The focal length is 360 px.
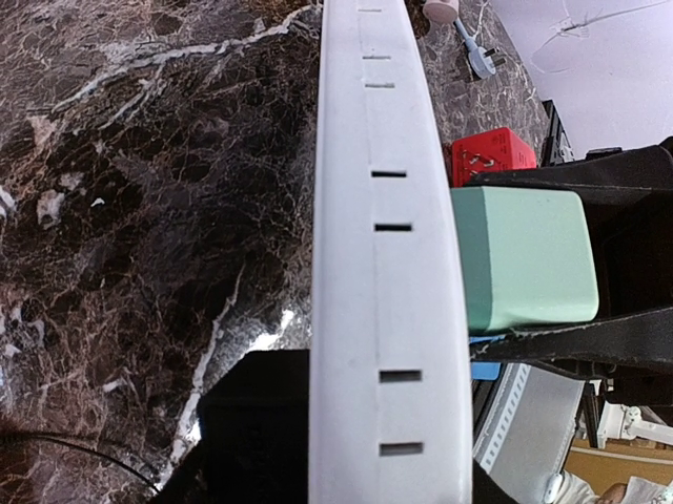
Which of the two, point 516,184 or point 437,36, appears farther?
point 437,36

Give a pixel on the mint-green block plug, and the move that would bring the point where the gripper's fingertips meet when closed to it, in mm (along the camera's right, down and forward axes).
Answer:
[525,257], offset (49, -53, -7)

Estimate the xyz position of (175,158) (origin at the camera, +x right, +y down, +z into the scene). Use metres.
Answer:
(-0.073, -0.045, 0.158)

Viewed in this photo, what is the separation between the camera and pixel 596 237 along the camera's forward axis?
12.5cm

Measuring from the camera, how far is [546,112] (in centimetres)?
55.1

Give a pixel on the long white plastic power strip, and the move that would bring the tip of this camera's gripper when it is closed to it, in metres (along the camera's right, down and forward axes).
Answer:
(385, 263), offset (0.009, -0.052, -0.025)

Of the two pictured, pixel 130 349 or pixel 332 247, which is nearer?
pixel 332 247

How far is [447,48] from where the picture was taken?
1.053ft

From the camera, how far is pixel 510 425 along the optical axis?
360 mm

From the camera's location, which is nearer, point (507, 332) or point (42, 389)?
point (507, 332)

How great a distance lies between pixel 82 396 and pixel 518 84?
1.971 feet

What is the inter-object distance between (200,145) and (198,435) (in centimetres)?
14.4

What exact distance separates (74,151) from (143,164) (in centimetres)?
3.4

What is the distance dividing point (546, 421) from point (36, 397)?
0.615m

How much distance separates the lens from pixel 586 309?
7.7 cm

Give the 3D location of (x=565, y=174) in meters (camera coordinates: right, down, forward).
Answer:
(0.075, -0.025, 0.095)

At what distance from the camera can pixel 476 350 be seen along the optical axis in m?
0.089

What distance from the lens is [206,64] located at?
0.167m

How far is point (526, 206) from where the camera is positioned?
9.1cm
